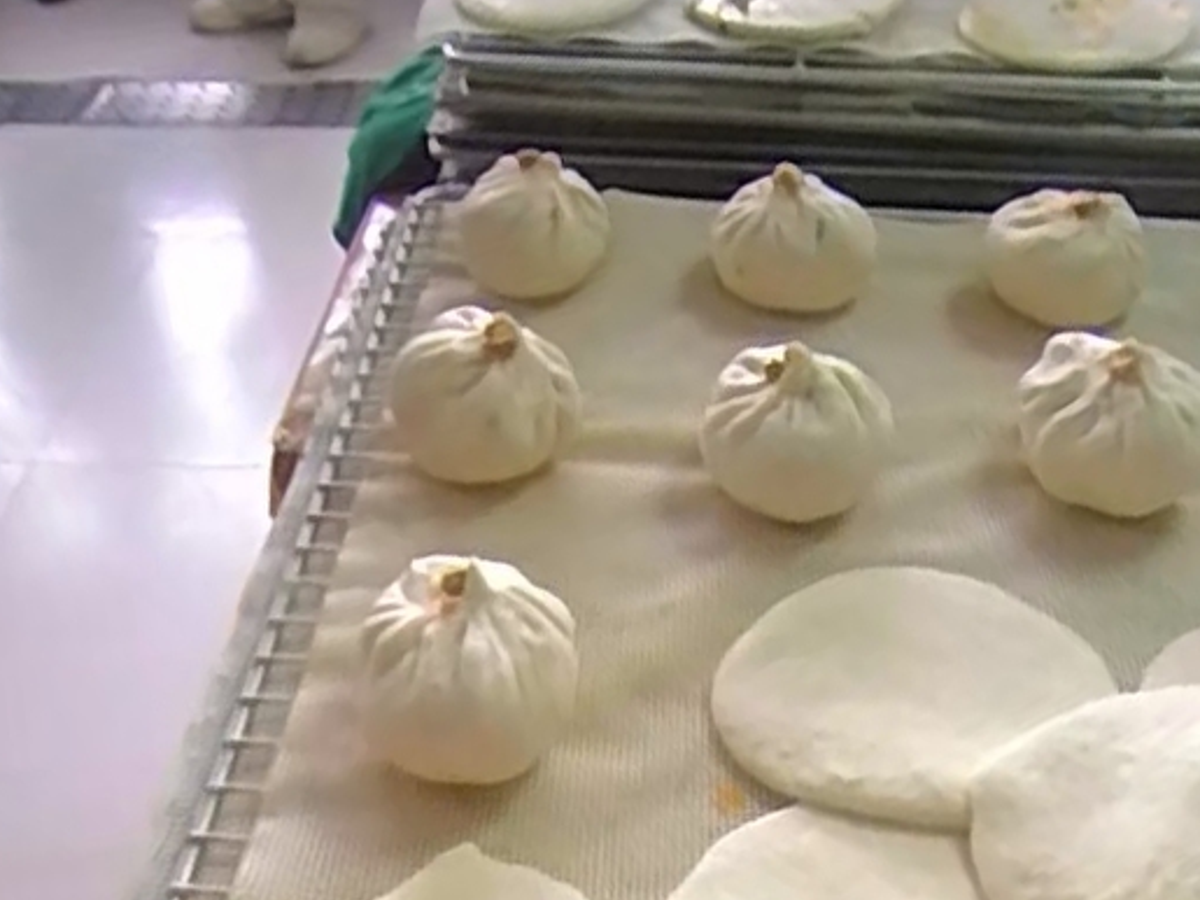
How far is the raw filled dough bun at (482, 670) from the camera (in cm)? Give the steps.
Edge pixels: (469, 555), (469, 785)
Real size ≈ 5.8 cm
Apparent size = 785 - 555 = 230 px
Focal length ≈ 1410 px
Distance = focal length * real size / apparent size = 1410 * 5.8 / 230 = 35.6 cm
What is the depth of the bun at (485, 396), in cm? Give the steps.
Edge pixels: (388, 395), (579, 395)
Real size ≈ 6.0 cm
Apparent size = 579 - 388 = 191 px
Distance = focal length * real size / apparent size = 1410 * 6.0 / 191 = 44.3 cm
